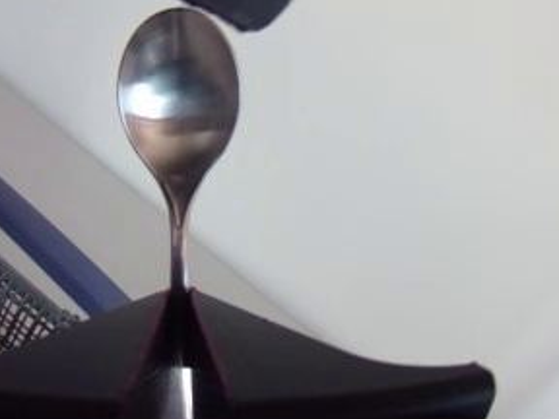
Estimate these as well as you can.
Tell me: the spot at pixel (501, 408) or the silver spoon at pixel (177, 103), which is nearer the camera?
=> silver spoon at pixel (177, 103)
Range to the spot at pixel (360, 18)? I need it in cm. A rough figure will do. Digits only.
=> 61
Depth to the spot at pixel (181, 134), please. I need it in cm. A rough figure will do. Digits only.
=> 9
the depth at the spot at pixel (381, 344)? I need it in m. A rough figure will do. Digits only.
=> 0.73
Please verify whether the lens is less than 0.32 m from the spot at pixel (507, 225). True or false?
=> false
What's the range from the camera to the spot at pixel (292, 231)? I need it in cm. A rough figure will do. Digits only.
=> 71
